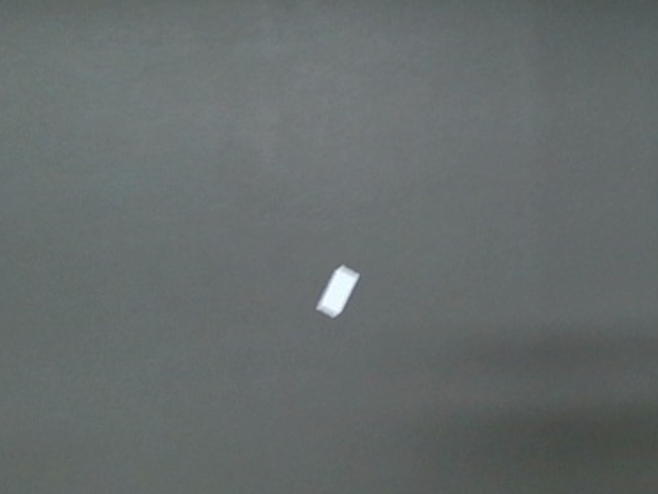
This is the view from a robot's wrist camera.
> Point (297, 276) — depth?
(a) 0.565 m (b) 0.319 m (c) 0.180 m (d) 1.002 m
(a) 0.565 m
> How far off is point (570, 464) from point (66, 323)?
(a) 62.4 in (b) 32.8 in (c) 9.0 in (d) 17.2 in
(d) 17.2 in
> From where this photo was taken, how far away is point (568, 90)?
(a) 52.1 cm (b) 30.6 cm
(a) 52.1 cm
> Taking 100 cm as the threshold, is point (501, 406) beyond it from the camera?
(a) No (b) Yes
(a) No
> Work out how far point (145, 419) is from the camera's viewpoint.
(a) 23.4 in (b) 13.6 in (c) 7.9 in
(a) 23.4 in
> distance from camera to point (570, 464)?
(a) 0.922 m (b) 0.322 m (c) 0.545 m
(c) 0.545 m
